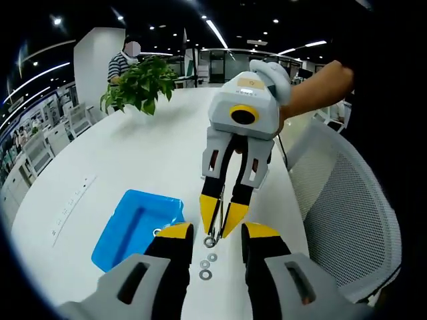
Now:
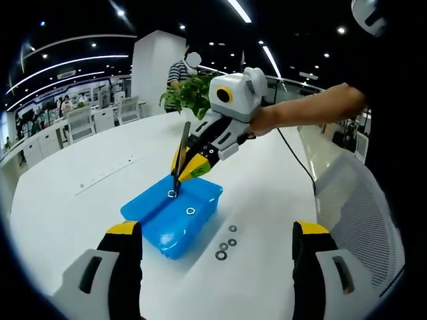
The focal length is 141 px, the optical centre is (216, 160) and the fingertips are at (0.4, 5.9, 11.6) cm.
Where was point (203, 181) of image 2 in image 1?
[159, 196]
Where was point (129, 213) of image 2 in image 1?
[100, 257]
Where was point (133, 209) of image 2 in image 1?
[103, 250]
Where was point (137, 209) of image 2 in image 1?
[106, 248]
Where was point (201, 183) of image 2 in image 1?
[158, 200]
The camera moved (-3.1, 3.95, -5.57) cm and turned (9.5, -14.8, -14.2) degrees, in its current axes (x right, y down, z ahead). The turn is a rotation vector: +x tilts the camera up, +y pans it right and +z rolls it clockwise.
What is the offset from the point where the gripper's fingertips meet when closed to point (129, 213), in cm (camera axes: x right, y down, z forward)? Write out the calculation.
Match in image 1: (100, 257)
Lens distortion: too large to triangulate
Estimated depth: about 20.7 cm
Right of the camera: about -15.6 cm
Down from the camera: about 9.4 cm
Offset = (right, down, depth) - fingertips = (-15.6, 9.4, 20.7) - (0.4, 5.9, 11.6) = (-16.0, 3.5, 9.1) cm
Between the fingers? no
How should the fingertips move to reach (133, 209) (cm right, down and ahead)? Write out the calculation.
Match in image 1: (103, 250)
Lens distortion: too large to triangulate
Estimated depth: about 21.7 cm
Right of the camera: about -15.2 cm
Down from the camera: about 8.9 cm
Offset = (right, down, depth) - fingertips = (-15.2, 8.9, 21.7) - (0.4, 5.9, 11.6) = (-15.6, 3.0, 10.1) cm
Between the fingers? no
